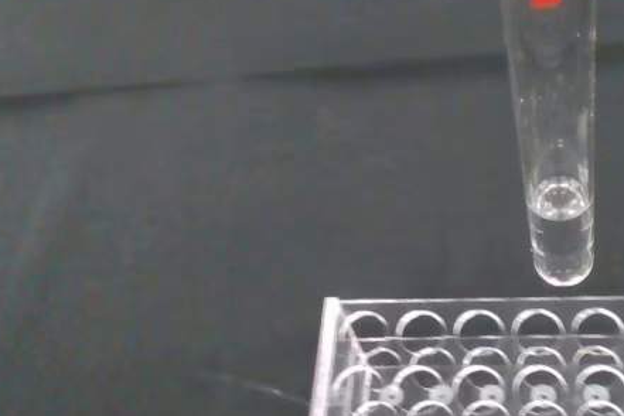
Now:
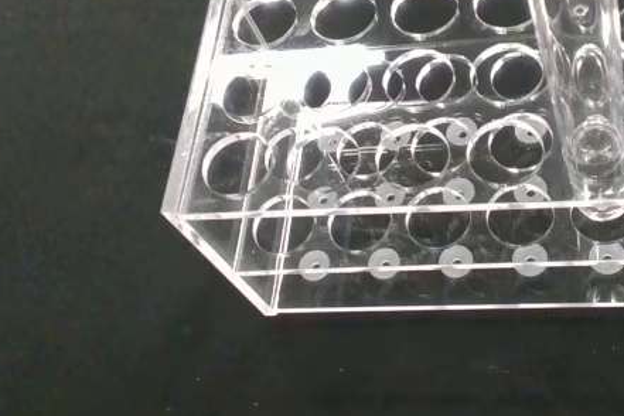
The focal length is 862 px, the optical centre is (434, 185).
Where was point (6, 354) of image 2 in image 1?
out of view
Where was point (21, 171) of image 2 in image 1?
[139, 409]
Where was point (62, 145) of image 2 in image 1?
[172, 387]
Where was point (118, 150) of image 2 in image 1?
[218, 394]
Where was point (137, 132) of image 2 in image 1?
[234, 379]
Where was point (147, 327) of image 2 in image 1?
out of view
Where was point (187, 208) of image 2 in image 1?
out of view
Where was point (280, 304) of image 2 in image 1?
out of view
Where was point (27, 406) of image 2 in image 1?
out of view
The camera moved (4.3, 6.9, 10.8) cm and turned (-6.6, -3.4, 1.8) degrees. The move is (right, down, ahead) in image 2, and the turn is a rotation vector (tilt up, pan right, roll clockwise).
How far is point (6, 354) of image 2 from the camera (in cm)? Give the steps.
Same point in image 1: out of view, so can't triangulate
Depth ≈ 29.8 cm
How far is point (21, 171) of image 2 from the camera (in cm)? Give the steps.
Same point in image 1: (139, 409)
Lens distortion: small
With the camera's turn undone = (139, 409) rotated by (6.6, 3.4, -1.8) degrees = (206, 311)
Disparity in x = 206 - 21 = 185 px
Pixels from centre = 206 - 434 = -228 px
Depth = (focal length · move right - pixels from centre · move ahead) / disparity = (862 · 4.3 - (-228) · 10.8) / 185 = (3706.6 - (-2462.4)) / 185 = 6169 / 185 = 33.3 cm
